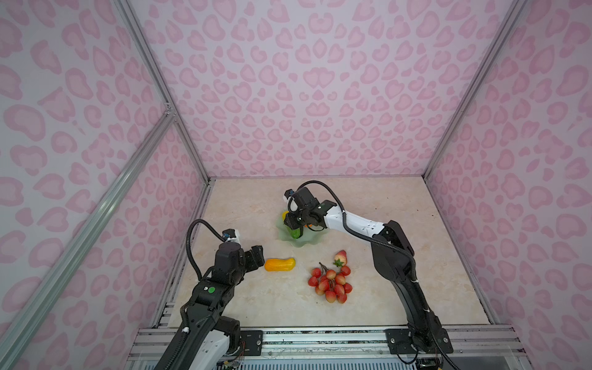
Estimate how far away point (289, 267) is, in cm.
88.9
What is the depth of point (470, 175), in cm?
96.6
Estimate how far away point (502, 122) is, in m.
0.805
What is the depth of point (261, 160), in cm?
119.0
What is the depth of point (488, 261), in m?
0.885
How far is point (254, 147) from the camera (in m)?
1.127
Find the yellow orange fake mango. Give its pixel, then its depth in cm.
(287, 264), 88.8 cm
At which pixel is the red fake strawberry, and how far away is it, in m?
(340, 258), 0.890 m
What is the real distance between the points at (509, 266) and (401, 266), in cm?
51.6
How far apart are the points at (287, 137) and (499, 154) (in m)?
0.828
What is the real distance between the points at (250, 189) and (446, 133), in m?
0.976
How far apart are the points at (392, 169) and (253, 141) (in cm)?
74.1
